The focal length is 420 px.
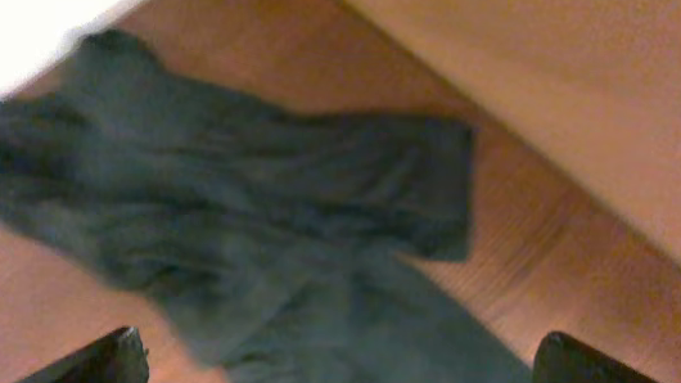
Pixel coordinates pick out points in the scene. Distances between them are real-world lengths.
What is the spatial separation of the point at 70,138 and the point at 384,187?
263 mm

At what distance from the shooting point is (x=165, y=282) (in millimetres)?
299

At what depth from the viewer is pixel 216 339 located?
28.3 cm

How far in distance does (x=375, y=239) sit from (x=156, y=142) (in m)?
0.195

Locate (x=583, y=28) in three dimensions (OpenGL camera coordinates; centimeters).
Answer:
(13.0, 8.7, -22.3)

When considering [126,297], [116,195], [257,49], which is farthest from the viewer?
[257,49]

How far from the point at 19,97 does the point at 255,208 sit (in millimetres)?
238

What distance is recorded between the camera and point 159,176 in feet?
1.080

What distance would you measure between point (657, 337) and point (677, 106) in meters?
0.159

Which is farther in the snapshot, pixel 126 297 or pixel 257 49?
pixel 257 49

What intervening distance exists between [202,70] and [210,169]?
0.318 feet

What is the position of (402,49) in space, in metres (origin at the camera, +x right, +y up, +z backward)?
(0.054, 0.124, -0.366)

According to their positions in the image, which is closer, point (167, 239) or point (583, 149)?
point (583, 149)

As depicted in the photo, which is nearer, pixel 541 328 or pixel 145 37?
pixel 541 328

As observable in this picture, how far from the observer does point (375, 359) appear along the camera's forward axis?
10.82 inches

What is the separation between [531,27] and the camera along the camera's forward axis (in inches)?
9.83

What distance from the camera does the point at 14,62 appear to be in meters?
0.350

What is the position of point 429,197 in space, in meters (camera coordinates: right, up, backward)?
(0.067, -0.004, -0.315)

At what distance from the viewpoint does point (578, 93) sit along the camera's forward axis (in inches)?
10.05

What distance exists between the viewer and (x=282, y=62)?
366 millimetres

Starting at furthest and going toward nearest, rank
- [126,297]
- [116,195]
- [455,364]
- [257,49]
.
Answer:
[257,49] > [116,195] > [126,297] > [455,364]

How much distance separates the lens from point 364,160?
12.95 inches

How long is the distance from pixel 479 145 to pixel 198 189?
223 millimetres
